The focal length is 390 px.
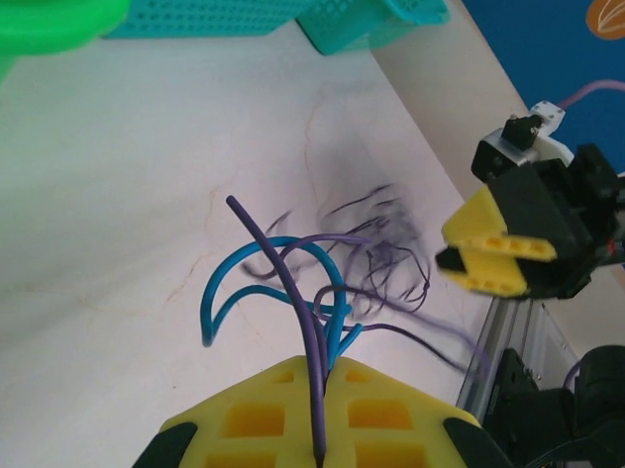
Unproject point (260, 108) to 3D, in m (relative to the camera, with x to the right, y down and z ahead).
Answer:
(-0.046, -0.109, 0.338)

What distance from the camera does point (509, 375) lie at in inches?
16.93

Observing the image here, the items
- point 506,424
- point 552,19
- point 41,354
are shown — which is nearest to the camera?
point 41,354

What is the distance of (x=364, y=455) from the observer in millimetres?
58

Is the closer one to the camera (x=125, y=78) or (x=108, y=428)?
(x=108, y=428)

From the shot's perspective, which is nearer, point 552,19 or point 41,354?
point 41,354

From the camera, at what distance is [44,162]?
197 millimetres

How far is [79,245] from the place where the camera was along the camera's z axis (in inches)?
7.60

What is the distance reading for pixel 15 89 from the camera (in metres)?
0.202

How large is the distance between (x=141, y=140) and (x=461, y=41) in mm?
518

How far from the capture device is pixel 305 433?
0.198 ft

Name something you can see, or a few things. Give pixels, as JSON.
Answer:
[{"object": "cables", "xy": [294, 242]}]

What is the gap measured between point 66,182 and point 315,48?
1.124ft

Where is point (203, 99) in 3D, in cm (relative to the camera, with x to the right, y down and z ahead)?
(-8.3, -10.2, 29.5)

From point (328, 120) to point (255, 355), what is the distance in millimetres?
265

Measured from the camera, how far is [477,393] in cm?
38.7

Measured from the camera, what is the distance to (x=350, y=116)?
0.446 m

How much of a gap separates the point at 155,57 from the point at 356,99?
25.9 centimetres
